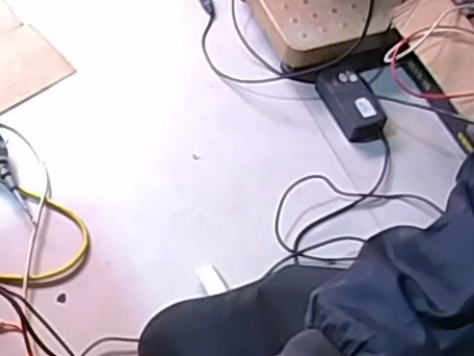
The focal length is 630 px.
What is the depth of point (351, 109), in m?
1.16
